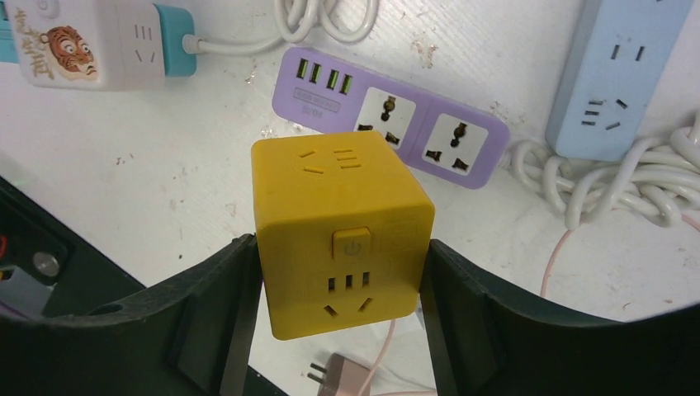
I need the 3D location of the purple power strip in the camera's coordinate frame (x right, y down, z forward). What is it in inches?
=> (-0.9, -2.5, 9.7)
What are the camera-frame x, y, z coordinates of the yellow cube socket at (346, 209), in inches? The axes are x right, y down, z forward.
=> (0.0, 0.2, 4.4)
